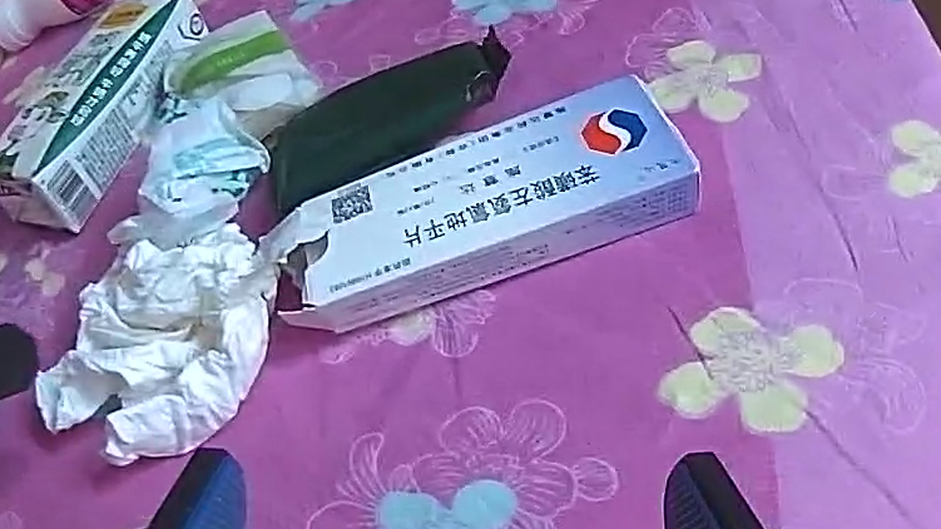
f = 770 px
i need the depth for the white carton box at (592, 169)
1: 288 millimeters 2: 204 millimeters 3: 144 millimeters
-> 2: 204 millimeters
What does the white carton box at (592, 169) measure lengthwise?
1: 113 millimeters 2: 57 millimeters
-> 1: 113 millimeters
